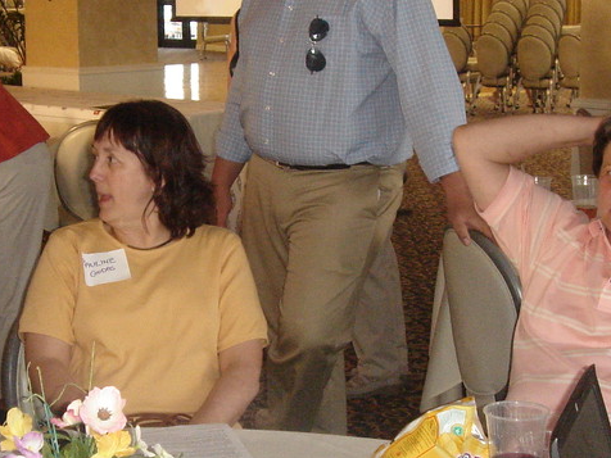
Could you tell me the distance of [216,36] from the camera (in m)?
15.1

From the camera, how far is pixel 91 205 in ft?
16.6

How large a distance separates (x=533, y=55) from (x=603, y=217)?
11.1 m

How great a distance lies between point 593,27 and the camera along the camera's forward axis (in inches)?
273

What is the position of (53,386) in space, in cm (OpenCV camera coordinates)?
(-49, 31, 245)

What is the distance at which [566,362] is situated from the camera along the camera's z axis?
2510 millimetres

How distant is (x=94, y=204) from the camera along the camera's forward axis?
4.99m

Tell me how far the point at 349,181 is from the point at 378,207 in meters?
0.13

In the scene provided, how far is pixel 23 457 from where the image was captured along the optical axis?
136 centimetres

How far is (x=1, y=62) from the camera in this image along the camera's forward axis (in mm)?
11186

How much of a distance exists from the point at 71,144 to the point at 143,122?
2.56 metres

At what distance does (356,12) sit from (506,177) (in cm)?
104

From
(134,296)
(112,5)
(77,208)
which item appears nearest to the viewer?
(134,296)

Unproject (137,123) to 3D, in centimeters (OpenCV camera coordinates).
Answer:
(-34, -21, 257)

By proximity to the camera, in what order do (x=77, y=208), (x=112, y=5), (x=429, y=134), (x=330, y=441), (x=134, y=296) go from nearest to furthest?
(x=330, y=441) → (x=134, y=296) → (x=429, y=134) → (x=77, y=208) → (x=112, y=5)

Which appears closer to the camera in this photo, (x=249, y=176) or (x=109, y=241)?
(x=109, y=241)

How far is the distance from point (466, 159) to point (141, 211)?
699mm

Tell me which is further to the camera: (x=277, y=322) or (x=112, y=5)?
(x=112, y=5)

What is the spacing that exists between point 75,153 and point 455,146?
2649 millimetres

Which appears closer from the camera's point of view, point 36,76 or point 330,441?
point 330,441

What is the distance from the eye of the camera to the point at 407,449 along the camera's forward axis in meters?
1.87

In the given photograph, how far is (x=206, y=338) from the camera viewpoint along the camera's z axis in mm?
2535

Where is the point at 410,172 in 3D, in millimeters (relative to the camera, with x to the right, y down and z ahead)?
(860, -466, 10627)
